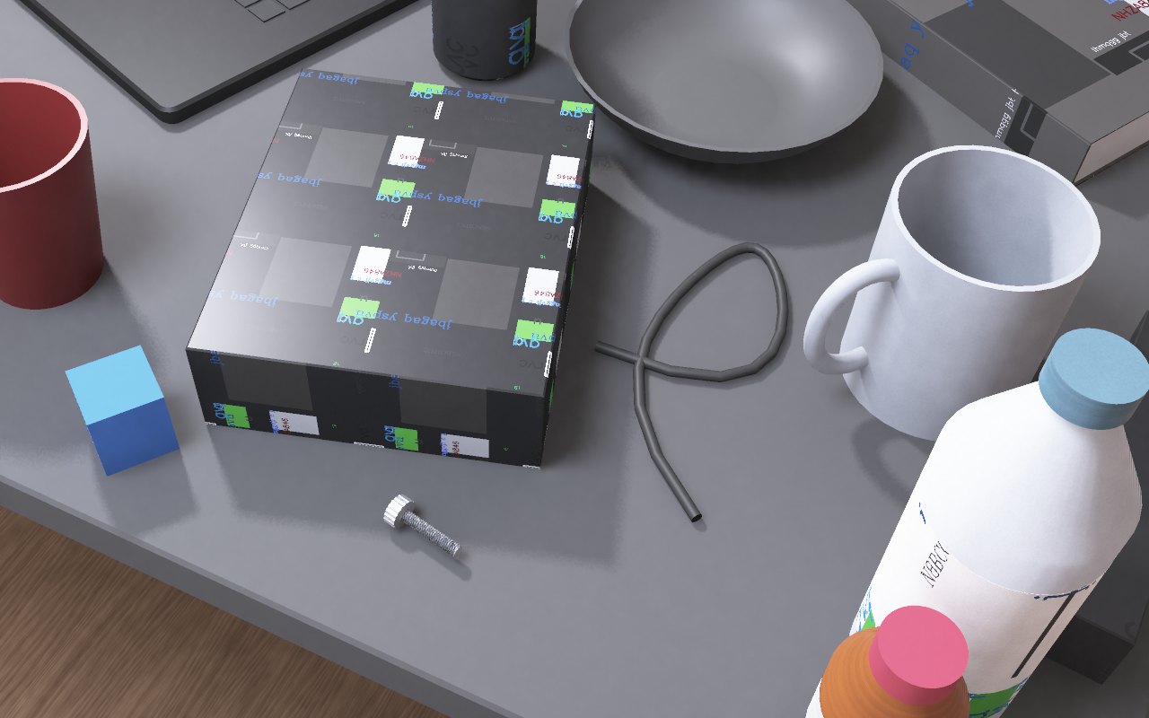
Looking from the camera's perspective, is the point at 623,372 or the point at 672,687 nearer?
the point at 672,687

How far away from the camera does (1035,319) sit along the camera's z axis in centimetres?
55.7

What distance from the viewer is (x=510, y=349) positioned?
0.572 metres

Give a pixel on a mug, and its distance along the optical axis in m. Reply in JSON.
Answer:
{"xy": [942, 314], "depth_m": 0.562}

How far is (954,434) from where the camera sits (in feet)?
1.455

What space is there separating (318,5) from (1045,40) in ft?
1.435

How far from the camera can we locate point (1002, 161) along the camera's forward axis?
599 mm

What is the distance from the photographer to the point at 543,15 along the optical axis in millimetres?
820

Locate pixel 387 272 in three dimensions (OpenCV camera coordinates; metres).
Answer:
(-0.086, -0.040, 0.597)

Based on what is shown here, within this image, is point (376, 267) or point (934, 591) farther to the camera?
point (376, 267)

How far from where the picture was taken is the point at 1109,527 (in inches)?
16.57

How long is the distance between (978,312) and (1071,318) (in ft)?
0.503

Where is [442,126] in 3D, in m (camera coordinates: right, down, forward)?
(-0.067, -0.119, 0.664)

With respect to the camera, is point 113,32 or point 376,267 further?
point 113,32

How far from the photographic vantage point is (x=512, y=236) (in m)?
0.616

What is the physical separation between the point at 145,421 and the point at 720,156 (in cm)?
32.1

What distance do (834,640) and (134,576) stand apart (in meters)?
0.885

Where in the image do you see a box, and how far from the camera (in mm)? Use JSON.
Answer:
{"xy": [401, 270], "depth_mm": 598}

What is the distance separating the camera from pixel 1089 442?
0.406 meters
